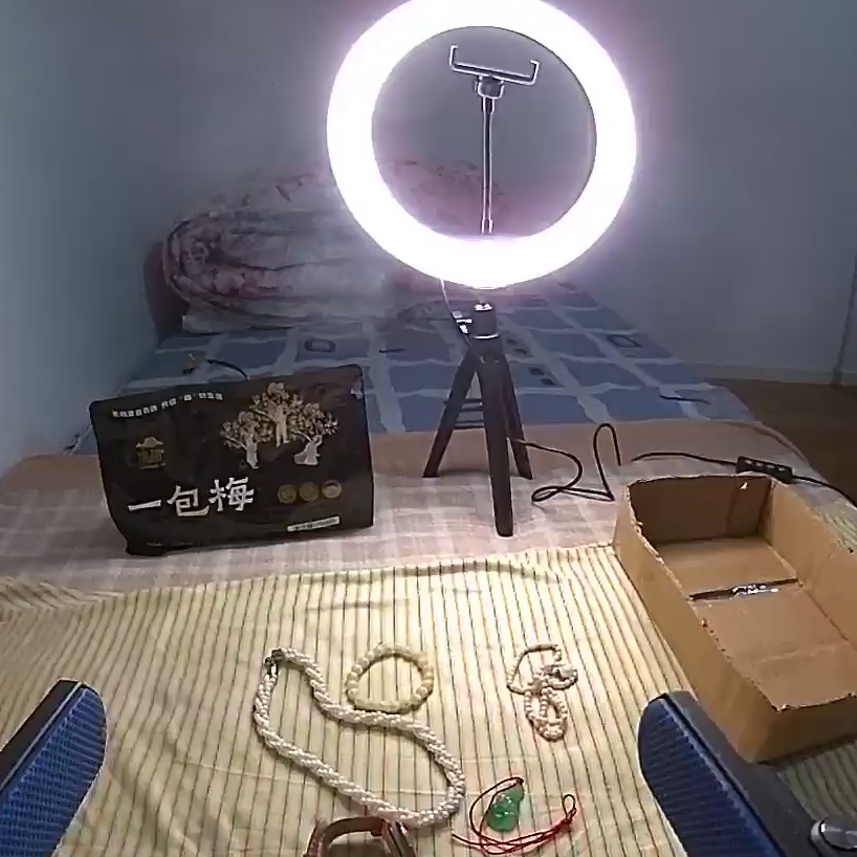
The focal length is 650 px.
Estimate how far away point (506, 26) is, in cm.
38.7
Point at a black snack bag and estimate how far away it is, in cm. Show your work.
Location: (219, 463)
Edges: (101, 478), (369, 444)
Span in pixels = √((369 − 101)² + (478 − 444)²) = 270 px
True span ≈ 23.2 cm
Distance = focal length × true span ÷ span in pixels = 650 × 23.2 ÷ 270 = 55.9 cm
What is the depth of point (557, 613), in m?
0.462
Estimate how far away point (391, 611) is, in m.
0.475
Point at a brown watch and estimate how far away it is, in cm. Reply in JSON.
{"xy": [389, 832], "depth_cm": 29.7}
